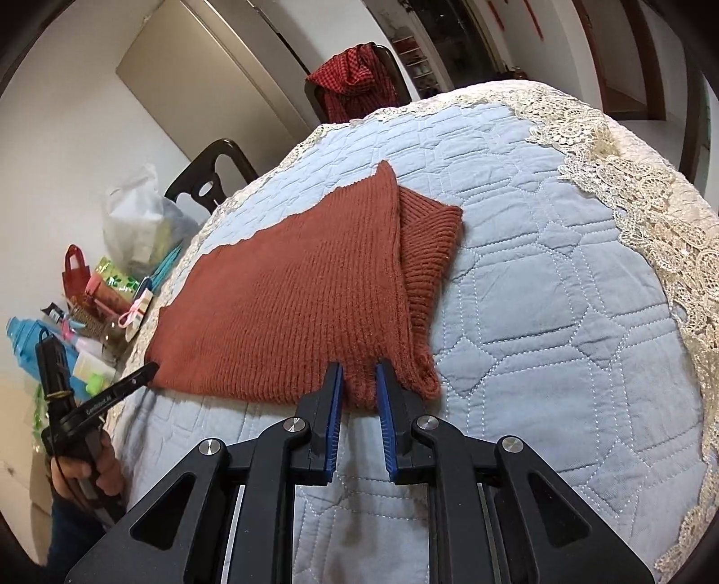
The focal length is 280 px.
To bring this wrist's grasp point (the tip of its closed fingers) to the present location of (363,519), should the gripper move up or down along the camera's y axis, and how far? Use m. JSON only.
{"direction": "down", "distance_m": 0.053}

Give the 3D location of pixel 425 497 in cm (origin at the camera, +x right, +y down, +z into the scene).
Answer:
(2.6, 7.5, 8.5)

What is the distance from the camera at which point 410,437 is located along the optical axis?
0.245 feet

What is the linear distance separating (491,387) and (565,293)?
5.6 centimetres

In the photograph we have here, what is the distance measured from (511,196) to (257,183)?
0.557 meters

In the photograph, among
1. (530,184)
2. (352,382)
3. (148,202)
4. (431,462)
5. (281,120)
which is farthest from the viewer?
(281,120)

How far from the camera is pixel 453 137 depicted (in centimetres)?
23.6

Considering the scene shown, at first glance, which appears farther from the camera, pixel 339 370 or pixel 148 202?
pixel 148 202

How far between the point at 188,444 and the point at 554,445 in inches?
9.21

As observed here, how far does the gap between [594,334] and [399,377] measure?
88mm

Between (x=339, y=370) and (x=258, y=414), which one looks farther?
(x=258, y=414)

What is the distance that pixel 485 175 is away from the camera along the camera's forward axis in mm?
177

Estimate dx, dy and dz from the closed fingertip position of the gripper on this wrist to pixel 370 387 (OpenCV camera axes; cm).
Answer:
(0.5, 0.2, -0.7)

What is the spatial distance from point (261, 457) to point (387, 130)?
40.1cm

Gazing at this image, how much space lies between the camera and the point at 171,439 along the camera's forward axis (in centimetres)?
18.2

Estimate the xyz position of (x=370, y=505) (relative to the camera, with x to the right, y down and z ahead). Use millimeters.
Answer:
(5, 84, 93)

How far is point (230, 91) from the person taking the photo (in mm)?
783

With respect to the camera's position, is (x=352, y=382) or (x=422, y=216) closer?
(x=352, y=382)

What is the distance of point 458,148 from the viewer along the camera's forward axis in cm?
21.8

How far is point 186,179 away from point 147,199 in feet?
0.513

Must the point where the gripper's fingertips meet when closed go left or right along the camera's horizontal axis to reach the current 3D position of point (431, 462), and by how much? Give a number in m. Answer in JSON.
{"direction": "right", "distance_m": 0.019}

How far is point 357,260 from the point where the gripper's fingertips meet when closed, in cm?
6.9

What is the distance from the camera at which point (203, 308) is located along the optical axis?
9.68 inches

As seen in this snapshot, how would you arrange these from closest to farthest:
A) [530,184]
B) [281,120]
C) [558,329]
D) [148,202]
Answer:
[558,329]
[530,184]
[148,202]
[281,120]

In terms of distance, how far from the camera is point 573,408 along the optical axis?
0.075 meters

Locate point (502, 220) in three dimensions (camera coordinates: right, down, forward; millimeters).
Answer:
(87, -49, 145)

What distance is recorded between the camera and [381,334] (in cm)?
12.4
